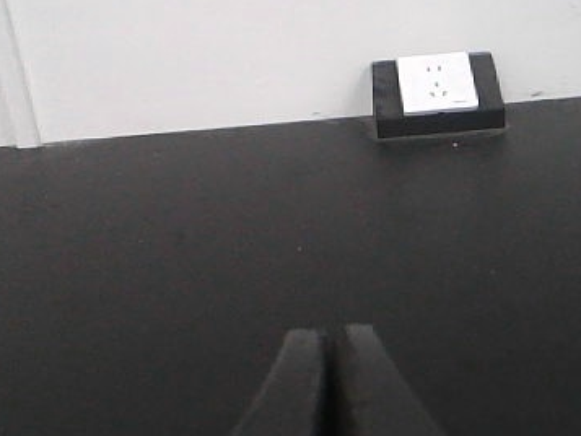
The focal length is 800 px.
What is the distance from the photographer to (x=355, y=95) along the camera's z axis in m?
0.97

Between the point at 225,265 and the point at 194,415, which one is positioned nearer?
the point at 194,415

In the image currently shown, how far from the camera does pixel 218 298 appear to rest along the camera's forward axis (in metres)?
0.62

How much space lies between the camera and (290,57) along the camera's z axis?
95.1 cm

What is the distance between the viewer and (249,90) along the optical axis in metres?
0.97

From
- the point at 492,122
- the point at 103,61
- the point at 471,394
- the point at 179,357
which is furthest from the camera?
the point at 103,61

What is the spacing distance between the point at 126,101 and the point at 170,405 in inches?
21.78

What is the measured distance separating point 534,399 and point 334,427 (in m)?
0.40

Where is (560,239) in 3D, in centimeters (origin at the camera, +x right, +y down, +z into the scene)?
(21.8, 1.8, 64.2)

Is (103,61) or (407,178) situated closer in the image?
(407,178)

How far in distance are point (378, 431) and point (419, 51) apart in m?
0.90

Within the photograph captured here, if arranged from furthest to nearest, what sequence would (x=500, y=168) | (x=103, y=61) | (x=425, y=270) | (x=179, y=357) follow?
(x=103, y=61), (x=500, y=168), (x=425, y=270), (x=179, y=357)

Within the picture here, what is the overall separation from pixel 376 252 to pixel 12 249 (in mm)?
330

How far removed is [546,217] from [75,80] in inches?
22.82

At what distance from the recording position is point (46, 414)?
51.3 centimetres

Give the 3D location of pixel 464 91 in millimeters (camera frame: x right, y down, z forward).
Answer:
(196, -143, 893)

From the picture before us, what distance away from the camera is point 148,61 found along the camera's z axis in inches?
37.69

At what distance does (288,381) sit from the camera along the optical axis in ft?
0.33

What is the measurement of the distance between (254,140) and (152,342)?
402 millimetres

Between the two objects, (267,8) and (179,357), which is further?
(267,8)

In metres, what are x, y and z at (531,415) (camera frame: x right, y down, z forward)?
(0.137, 0.112, 0.460)

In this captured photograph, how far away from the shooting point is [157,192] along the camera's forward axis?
826 mm

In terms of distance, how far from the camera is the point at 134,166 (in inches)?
35.48
